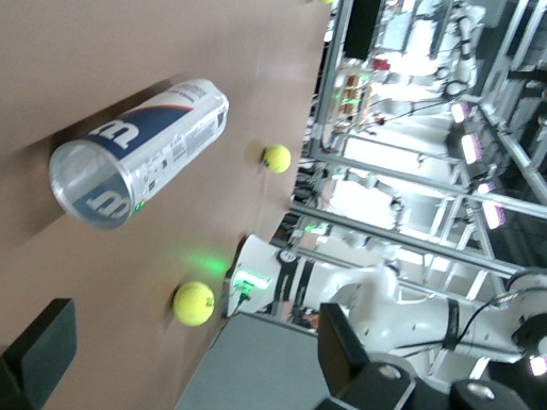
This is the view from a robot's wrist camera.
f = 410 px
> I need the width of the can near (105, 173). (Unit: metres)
0.071
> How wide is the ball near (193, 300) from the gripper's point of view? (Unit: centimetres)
6.6
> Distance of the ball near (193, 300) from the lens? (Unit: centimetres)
64.4
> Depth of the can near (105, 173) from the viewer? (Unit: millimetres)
313
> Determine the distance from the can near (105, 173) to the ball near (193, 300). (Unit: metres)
0.390
